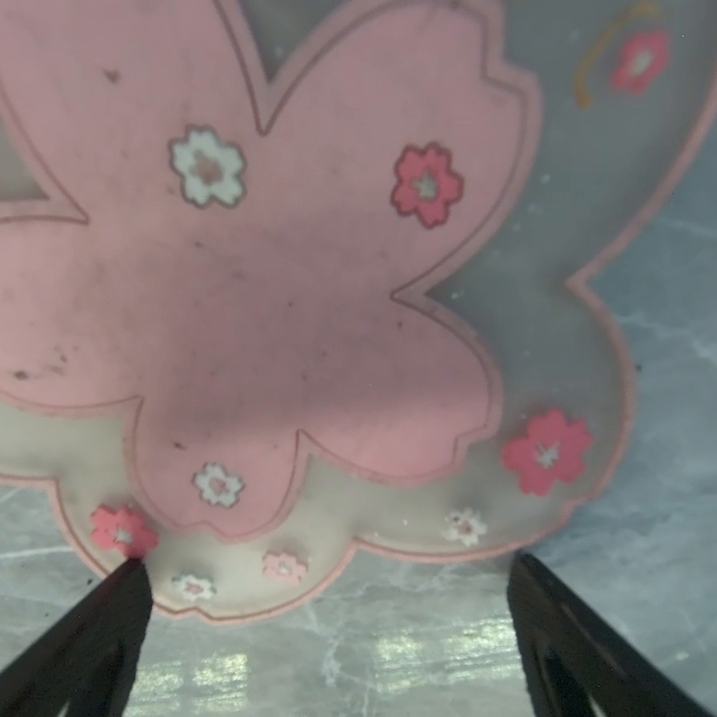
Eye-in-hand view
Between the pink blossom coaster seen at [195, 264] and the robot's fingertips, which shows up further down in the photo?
the robot's fingertips
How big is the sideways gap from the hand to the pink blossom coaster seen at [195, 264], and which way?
left: 2.1 cm
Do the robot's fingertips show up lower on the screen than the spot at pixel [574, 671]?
no
